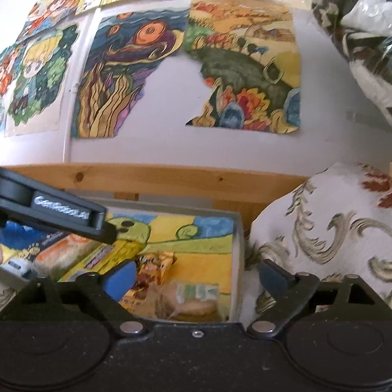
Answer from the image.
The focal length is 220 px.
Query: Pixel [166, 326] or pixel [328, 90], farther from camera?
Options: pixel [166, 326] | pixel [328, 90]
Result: pixel [328, 90]
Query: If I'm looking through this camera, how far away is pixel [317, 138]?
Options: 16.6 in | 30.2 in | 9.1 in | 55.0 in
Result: 16.6 in
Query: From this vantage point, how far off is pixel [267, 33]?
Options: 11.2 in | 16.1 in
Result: 16.1 in
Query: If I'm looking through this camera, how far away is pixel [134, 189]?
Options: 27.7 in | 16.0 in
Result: 16.0 in
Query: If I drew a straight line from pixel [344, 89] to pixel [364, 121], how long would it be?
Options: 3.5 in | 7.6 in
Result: 3.5 in
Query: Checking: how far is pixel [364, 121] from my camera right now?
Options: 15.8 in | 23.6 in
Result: 15.8 in
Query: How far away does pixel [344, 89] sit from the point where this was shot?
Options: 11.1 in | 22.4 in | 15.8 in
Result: 15.8 in
